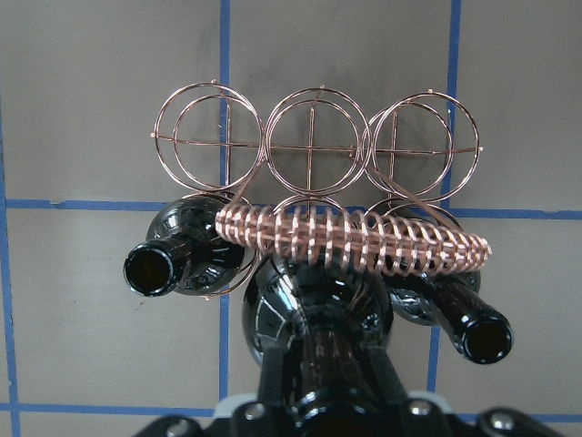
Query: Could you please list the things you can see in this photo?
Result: There are three dark glass bottles, a copper-coloured wire rack, part of a dark gripper, and a grey surface marked with blue lines.
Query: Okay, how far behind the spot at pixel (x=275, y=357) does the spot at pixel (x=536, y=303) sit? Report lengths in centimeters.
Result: 32.4 cm.
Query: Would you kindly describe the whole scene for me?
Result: The camera looks down on a grey surface crossed by a grid of blue lines. A copper-coloured wire rack with round rings and a coil-wrapped handle stands on it, with three dark glass bottles in its near row and empty rings in the far row. Part of a dark gripper shows at the bottom edge, around the neck of the middle bottle.
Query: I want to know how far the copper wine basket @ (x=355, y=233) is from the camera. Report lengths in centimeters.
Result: Maybe 13.0 cm.
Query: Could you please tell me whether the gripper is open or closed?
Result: Partly open, around a bottle's neck.
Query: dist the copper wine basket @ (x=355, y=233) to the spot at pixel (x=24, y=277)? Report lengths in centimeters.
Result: ~47.1 cm
